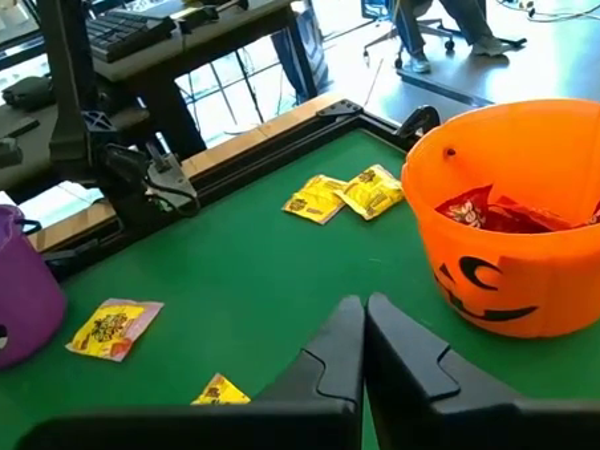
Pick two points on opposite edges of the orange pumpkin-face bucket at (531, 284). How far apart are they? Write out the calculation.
True span ≈ 18.4 cm
Edges: (520, 102), (593, 320)
Span in the image = √((593 - 520)² + (320 - 102)²) = 230 px
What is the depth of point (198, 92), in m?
3.382
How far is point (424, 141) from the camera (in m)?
0.359
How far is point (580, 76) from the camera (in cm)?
239.4
